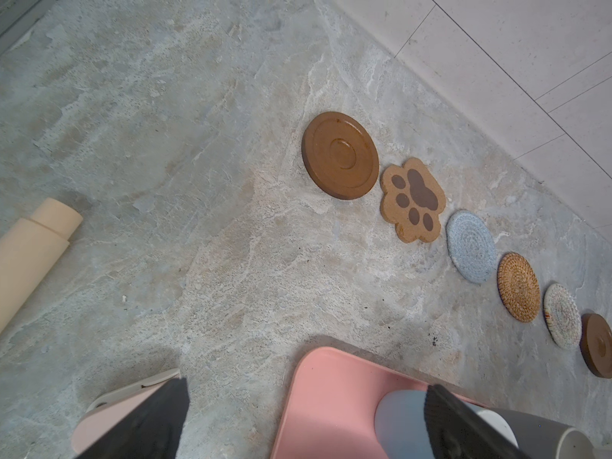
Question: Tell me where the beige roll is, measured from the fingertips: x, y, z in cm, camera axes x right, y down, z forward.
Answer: (-19.3, -4.0, 8.1)

